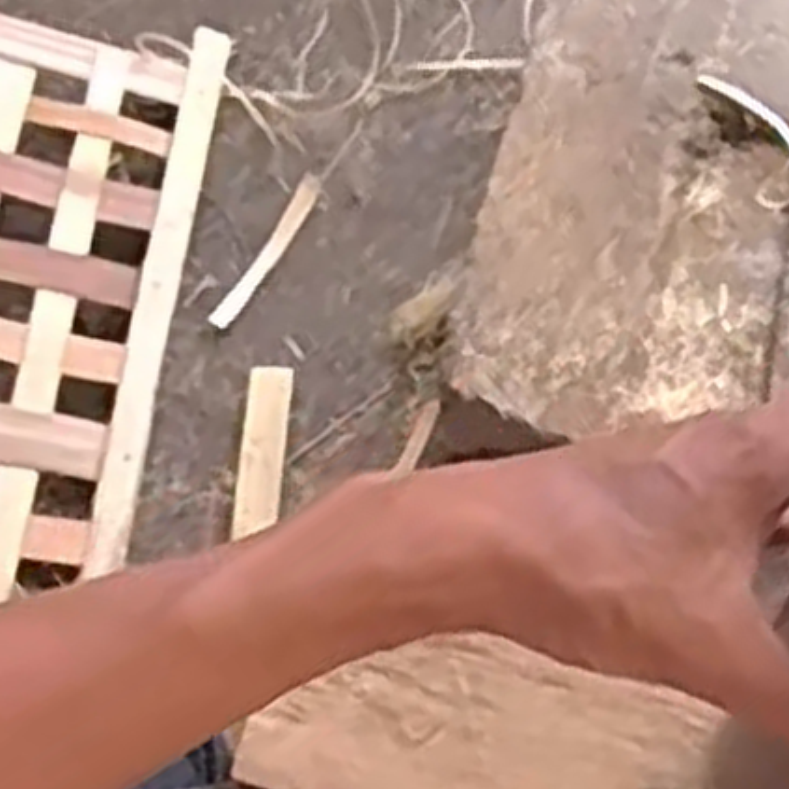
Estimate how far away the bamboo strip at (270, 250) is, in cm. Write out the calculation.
Opposite edges: (319, 179), (215, 332)
Real span ≈ 10.4 cm
Span in pixels = √((319 − 215)² + (332 − 179)²) = 185 px
Focal length ≈ 1440 px
Depth = focal length × real span / span in pixels = 1440 × 10.4 / 185 = 81.0 cm
